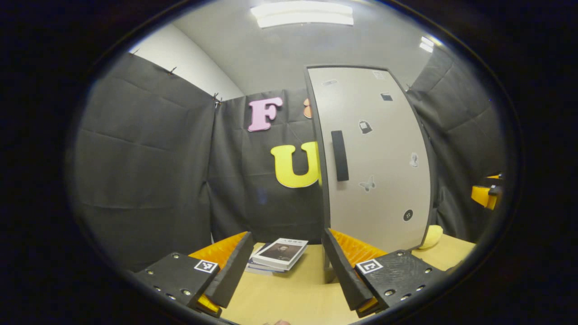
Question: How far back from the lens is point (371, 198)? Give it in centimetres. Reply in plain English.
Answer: Estimated at 33.9 cm.

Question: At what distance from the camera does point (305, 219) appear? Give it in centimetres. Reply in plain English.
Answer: 93.0 cm, roughly.

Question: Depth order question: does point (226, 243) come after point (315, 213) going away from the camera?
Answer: nope

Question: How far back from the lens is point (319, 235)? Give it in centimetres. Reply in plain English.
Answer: That's 89.1 cm.

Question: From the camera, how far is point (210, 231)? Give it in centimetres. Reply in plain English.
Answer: It's roughly 88.5 cm from the lens.

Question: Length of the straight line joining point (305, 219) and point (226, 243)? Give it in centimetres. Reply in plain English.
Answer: I'd say 90.7 cm.

